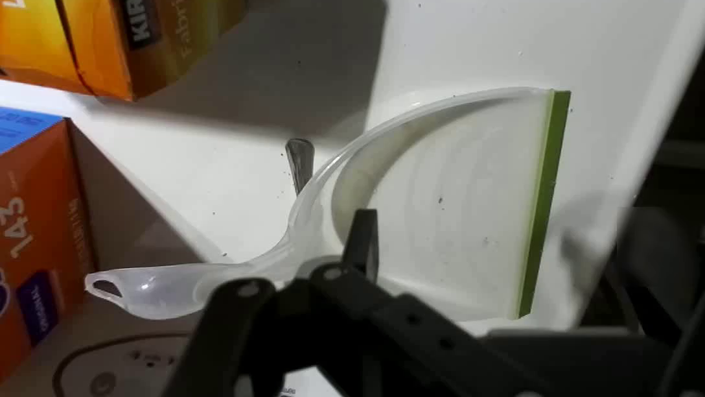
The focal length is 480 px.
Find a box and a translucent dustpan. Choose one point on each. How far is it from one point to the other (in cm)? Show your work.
Box: at (44, 235), depth ≈ 35.8 cm
Translucent dustpan: at (450, 167), depth ≈ 35.3 cm
Offset in the image plane ≈ 30.9 cm
Depth offset = 35.8 - 35.3 = 0.5 cm
Total distance = sqrt(offset in the image plane^2 + depth offset^2) = sqrt(30.9^2 + 0.5^2) = 30.9 cm
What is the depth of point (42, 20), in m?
0.181
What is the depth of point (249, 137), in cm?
35.4
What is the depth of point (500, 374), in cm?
7.4
